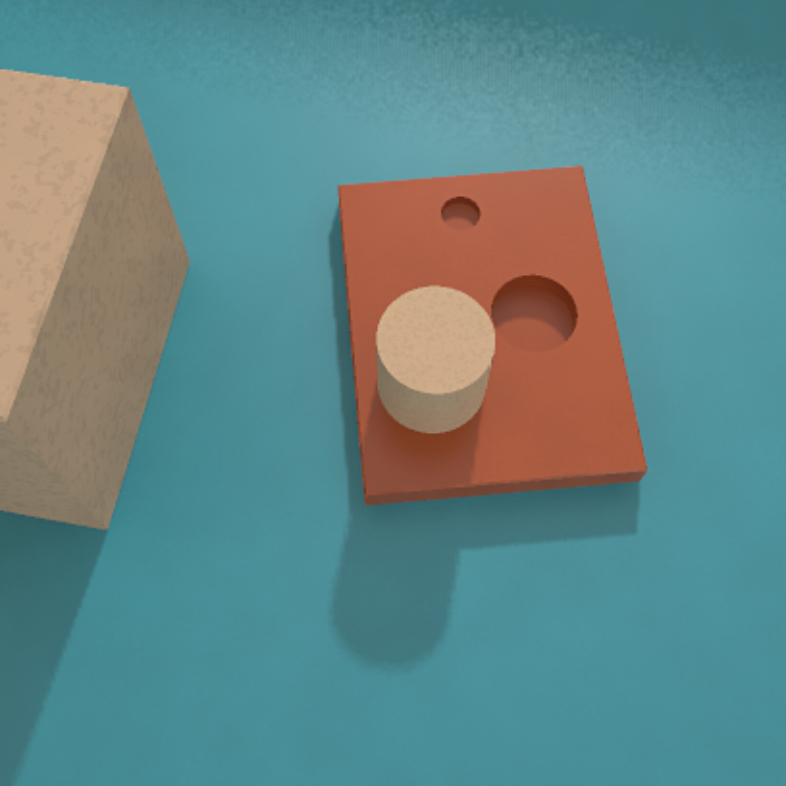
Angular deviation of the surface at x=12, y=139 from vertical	90°
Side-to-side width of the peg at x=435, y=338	3 centimeters
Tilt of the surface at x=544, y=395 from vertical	90°
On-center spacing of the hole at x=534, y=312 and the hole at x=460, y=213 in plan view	4 centimeters
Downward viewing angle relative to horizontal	68°
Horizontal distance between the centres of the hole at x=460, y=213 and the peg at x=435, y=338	5 centimeters
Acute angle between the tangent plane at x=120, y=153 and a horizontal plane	90°
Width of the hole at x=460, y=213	1 centimeter
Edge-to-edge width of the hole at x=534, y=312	2 centimeters
